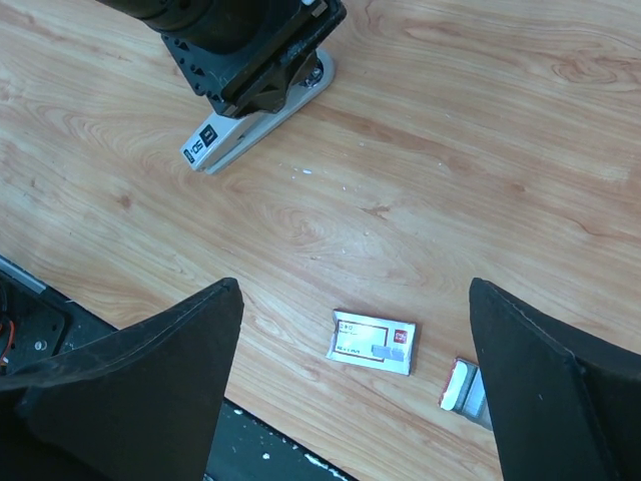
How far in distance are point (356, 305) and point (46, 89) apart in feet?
1.422

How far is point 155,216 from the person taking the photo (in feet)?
1.428

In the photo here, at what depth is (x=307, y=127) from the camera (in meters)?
0.387

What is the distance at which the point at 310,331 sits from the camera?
36.6 centimetres

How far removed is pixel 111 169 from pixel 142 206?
0.059 meters

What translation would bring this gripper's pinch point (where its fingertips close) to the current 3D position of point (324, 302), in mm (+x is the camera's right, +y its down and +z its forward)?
(-3, 35, 215)

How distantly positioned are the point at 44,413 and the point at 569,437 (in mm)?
84

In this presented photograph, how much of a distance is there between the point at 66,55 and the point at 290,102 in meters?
0.301

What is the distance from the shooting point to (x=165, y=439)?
0.095 m

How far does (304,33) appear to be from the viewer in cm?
25.3

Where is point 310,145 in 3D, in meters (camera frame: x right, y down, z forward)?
(-0.008, -0.084, 0.384)

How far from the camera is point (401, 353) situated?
0.326 m

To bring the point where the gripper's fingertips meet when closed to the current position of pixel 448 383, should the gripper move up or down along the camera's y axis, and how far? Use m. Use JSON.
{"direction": "down", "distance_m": 0.090}

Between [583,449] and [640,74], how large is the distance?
1.101 feet

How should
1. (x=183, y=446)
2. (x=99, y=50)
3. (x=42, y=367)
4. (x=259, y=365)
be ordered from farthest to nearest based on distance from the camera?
(x=99, y=50) > (x=259, y=365) > (x=183, y=446) > (x=42, y=367)

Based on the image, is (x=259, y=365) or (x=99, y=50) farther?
(x=99, y=50)

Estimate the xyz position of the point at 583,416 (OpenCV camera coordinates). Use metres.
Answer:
(0.045, 0.030, 0.069)

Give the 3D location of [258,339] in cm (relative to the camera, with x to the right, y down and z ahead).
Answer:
(-5.3, 8.6, 38.2)

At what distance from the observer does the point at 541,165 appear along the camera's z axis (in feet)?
1.030

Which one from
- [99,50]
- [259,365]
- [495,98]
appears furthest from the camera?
[99,50]

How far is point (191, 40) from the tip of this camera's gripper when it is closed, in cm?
16.5

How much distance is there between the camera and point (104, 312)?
44.5cm

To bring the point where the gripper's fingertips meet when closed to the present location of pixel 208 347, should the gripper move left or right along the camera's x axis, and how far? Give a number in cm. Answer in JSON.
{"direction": "left", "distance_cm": 3.6}

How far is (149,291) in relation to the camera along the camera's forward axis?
0.428m

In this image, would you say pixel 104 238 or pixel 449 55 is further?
pixel 104 238

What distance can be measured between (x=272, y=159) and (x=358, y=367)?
197 mm

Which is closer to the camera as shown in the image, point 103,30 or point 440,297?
point 440,297
